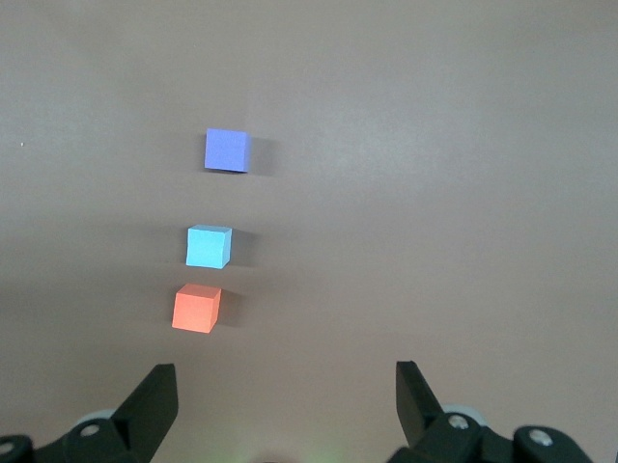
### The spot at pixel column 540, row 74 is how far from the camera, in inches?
It's roughly 24.1 inches from the lens.

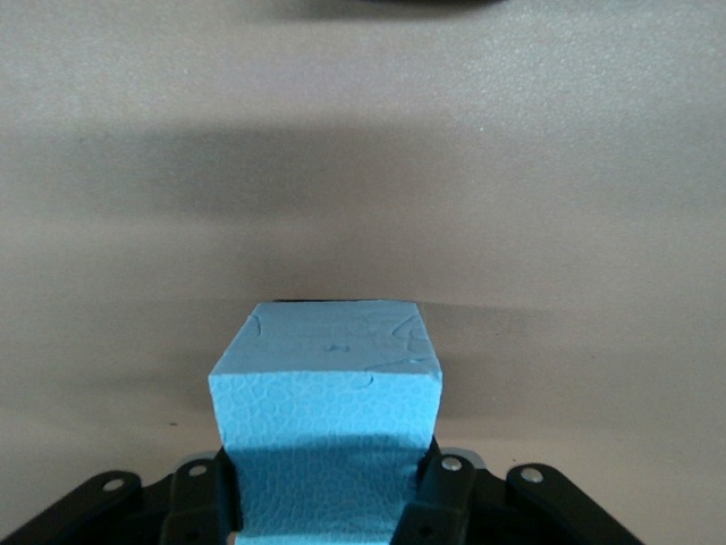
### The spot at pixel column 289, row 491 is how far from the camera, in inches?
It's roughly 4.7 inches from the lens.

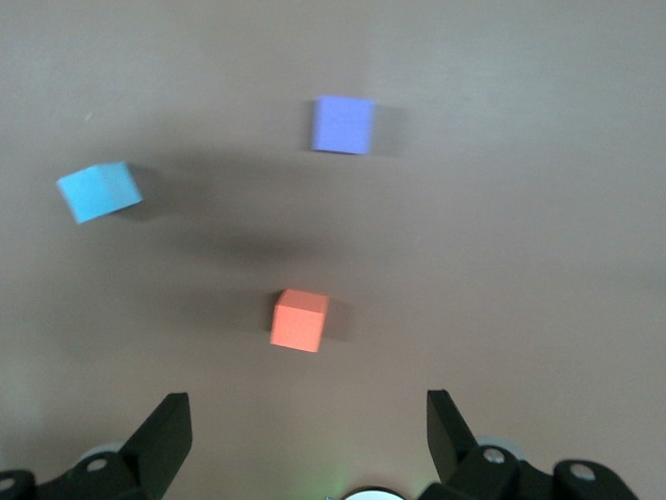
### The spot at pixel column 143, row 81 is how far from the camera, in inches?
It's roughly 20.5 inches from the lens.

